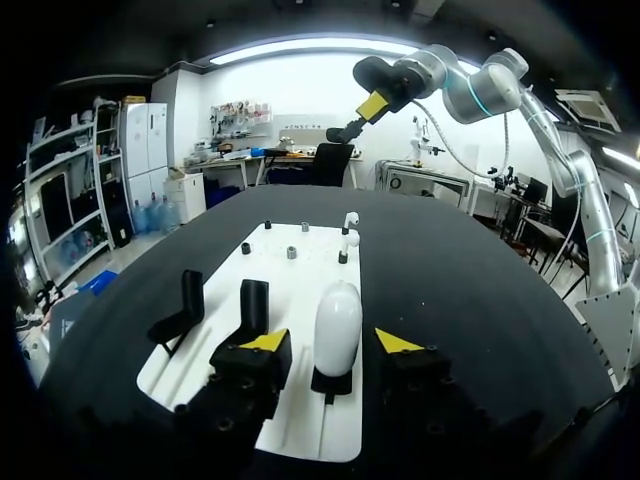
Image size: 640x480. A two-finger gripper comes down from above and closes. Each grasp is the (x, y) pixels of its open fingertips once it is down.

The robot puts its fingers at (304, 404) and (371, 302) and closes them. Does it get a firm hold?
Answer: Yes

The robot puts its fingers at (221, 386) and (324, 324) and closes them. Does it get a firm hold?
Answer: No

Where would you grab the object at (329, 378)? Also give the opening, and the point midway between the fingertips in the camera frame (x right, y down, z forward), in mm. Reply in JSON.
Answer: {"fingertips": [[293, 344], [376, 351]], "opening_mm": 46, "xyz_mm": [0, 53, 107]}

